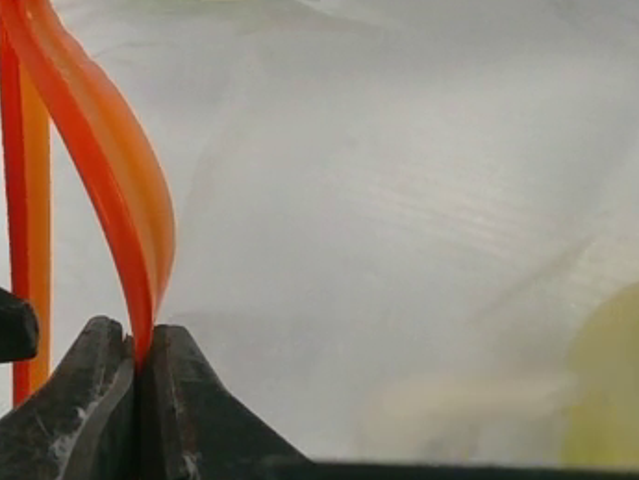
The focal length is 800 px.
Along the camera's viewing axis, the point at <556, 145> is 34 centimeters out.
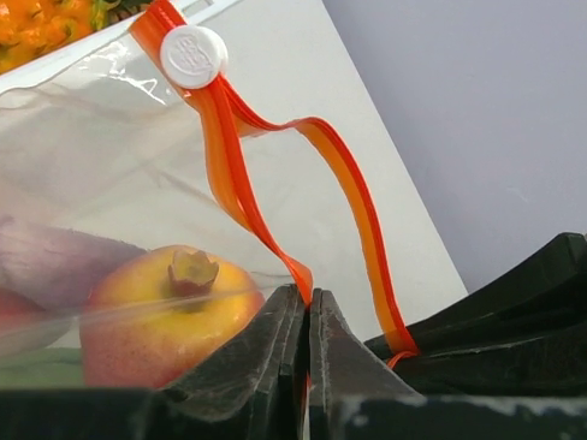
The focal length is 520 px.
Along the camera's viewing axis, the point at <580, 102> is 69 centimeters out.
